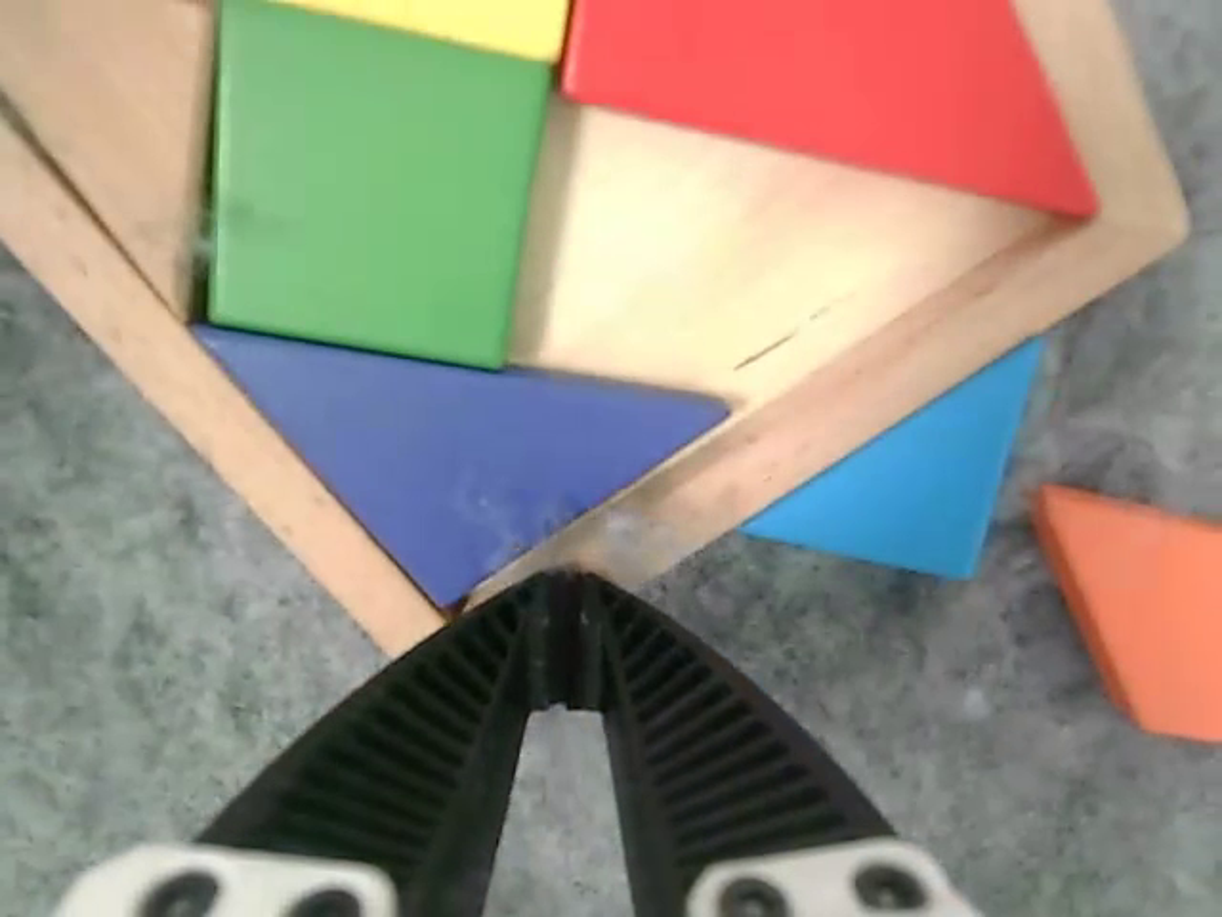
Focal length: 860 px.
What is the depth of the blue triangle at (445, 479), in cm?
11.9
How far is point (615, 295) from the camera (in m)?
0.114
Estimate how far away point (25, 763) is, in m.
0.130
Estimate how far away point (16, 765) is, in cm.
13.0
